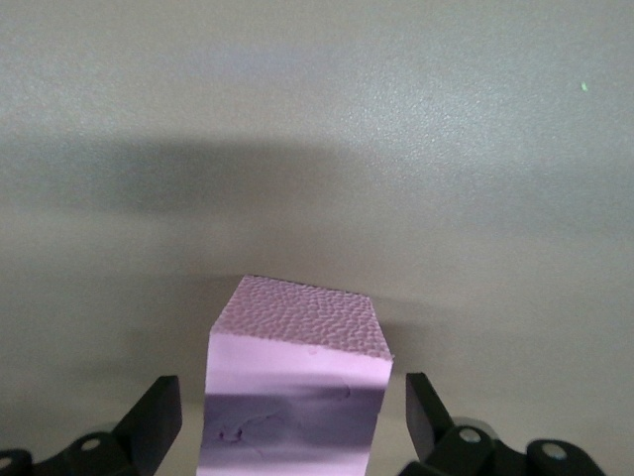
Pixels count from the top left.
The sideways correction needed to align the end effector with the pink block at (300, 357) is 0.4cm to the right.
